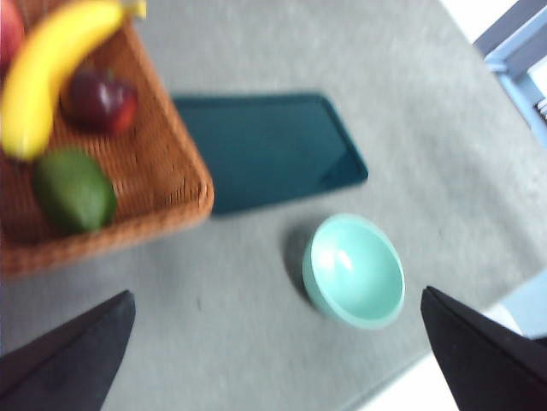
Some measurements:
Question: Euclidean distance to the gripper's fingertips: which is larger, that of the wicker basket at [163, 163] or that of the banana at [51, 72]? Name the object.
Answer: the banana

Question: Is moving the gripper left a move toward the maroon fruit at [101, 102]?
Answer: yes

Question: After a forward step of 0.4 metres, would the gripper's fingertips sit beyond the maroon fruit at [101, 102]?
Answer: yes

